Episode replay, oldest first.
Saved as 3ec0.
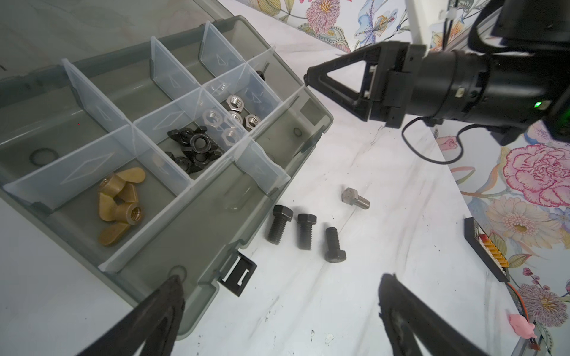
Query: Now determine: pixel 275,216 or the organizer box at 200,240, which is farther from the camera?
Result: pixel 275,216
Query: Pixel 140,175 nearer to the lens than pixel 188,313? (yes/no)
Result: No
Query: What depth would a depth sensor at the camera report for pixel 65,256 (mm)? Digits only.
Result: 151
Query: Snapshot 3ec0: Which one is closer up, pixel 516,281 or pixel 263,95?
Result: pixel 263,95
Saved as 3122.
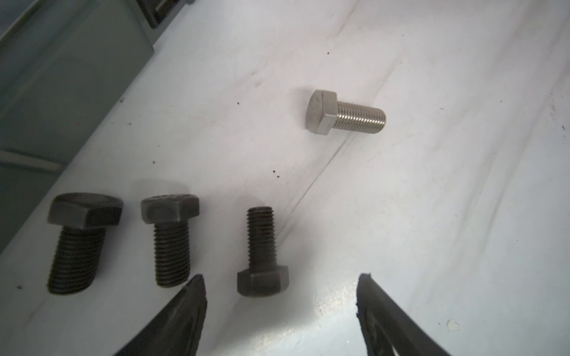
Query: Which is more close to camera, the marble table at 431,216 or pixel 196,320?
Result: pixel 196,320
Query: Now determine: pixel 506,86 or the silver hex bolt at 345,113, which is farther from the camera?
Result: pixel 506,86
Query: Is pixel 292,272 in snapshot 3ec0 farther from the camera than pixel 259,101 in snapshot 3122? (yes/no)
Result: Yes
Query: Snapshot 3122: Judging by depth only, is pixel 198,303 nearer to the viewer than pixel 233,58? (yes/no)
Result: Yes
